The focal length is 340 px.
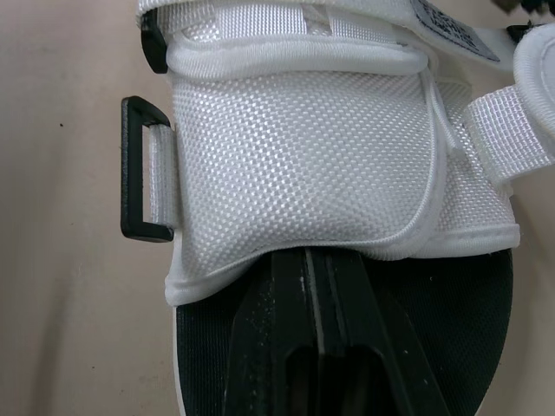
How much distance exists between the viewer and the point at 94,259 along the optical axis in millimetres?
109

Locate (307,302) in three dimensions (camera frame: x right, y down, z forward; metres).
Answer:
(0.005, 0.017, 0.060)

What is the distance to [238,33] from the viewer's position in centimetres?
7.4

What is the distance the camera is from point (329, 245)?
0.071 metres

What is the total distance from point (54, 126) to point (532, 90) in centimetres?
16.2

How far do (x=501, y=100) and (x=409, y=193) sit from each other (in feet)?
0.121

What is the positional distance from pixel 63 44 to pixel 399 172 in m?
0.170

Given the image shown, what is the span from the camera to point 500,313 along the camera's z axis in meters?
0.092

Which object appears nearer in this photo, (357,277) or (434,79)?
(357,277)

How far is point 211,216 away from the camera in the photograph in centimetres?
7.6

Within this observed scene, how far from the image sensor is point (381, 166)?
76 millimetres

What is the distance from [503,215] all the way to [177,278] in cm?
8.7

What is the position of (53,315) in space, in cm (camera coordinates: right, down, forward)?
(-6.7, 3.2, 10.1)

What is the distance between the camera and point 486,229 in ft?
0.284

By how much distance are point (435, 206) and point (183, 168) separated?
6.0 cm

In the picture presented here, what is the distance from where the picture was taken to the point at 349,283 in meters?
0.064

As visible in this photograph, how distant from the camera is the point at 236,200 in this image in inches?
2.93

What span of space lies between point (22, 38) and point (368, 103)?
17.9 cm

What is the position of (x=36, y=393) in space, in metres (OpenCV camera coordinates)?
(-0.065, 0.050, 0.091)

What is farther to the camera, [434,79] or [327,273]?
[434,79]
